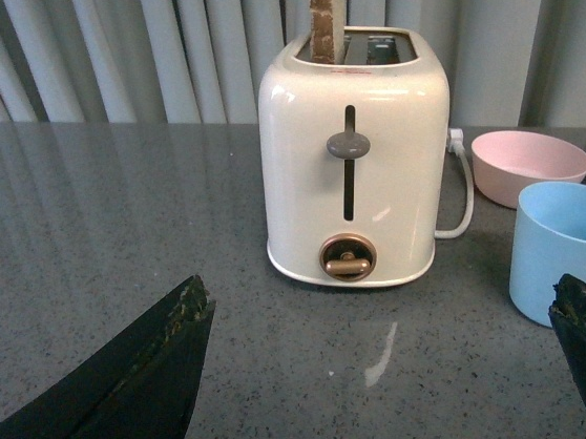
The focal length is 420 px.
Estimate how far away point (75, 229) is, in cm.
38.6
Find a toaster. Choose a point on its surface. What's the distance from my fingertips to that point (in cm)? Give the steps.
Where the fingertips would meet: at (372, 281), depth ~ 10.2 cm
Toaster: at (353, 131), depth ~ 24.1 cm
Forward = object depth - fingertip depth = 24.1 - 10.2 = 13.9 cm
Right of the fingertips ~ 0.1 cm
Down from the fingertips ~ -5.6 cm
Total distance = sqrt(forward**2 + right**2 + down**2) = sqrt(13.9**2 + 0.1**2 + (-5.6)**2) = 15.0 cm
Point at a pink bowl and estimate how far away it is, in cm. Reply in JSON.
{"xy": [511, 160], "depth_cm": 48.8}
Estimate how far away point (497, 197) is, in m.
0.417
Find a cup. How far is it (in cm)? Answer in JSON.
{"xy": [578, 229], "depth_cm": 30.0}
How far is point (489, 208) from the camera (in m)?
0.417
